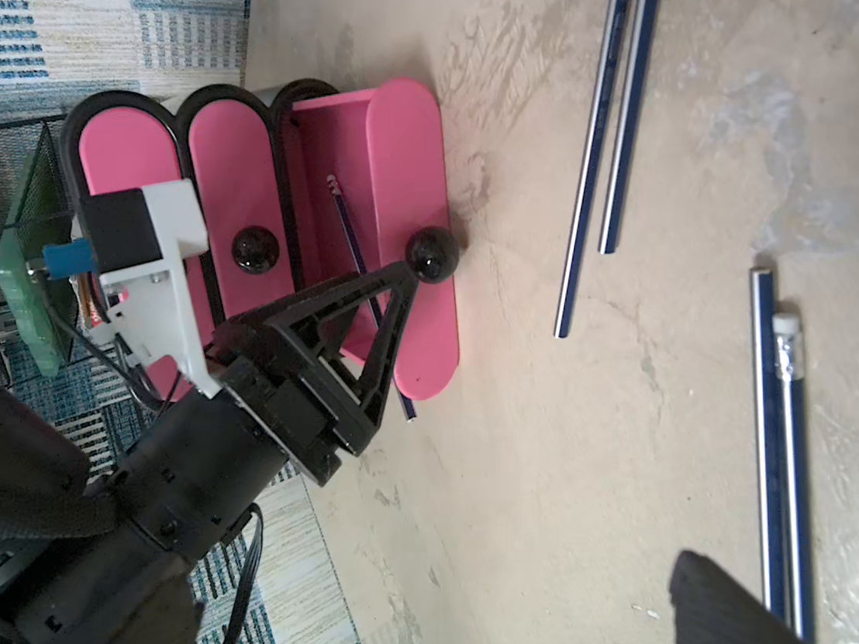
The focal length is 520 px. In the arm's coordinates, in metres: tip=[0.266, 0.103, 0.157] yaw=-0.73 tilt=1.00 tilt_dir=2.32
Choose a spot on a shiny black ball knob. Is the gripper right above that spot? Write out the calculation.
Shiny black ball knob: at (432, 253)
Going straight down, the gripper lands at: (817, 367)
Error right in the image ~ -0.177 m
Error up in the image ~ -0.008 m, ignoring height (the point only appears above the landing spot because of the viewpoint)
Image right, in the arm's axes = (cos(yaw), sin(yaw)) = (cos(-0.73), sin(-0.73)) = (0.745, -0.667)
Image up, in the arm's axes = (-sin(yaw), cos(yaw)) = (0.667, 0.745)
Move = error right * image right + error up * image up = -0.177 * (0.745, -0.667) + (-0.008) * (0.667, 0.745) = (-0.137, 0.112) m
New position = tip + move = (0.266, 0.103) + (-0.137, 0.112) = (0.129, 0.215) m
Length of the move = sqrt((-0.137)**2 + 0.112**2) = 0.177 m
Lined up (within 0.02 m)? 0.177 >= 0.02, so no
